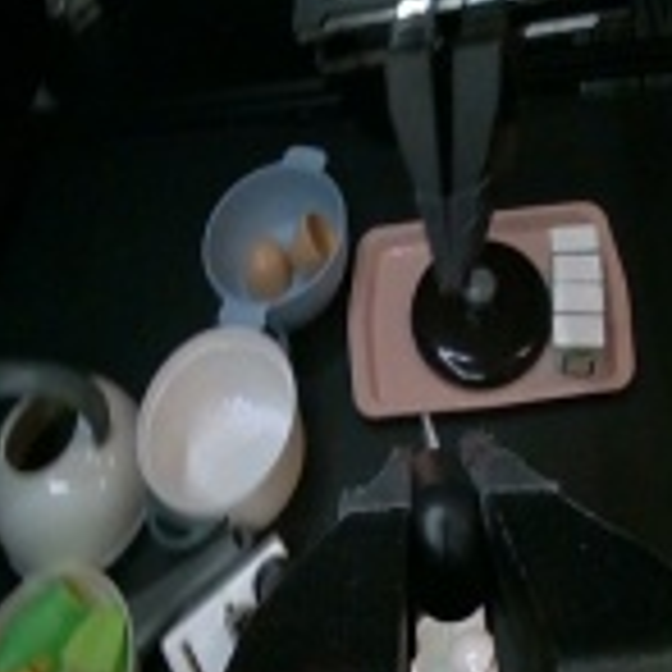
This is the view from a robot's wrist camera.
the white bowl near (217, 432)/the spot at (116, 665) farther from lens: the white bowl near (217, 432)
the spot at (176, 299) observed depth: 63.8 centimeters
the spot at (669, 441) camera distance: 48.0 centimeters
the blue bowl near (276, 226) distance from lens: 62.4 centimeters
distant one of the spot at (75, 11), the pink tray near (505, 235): the spot at (75, 11)
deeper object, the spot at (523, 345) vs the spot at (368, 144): the spot at (368, 144)
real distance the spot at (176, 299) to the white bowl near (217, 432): 12.2 centimeters
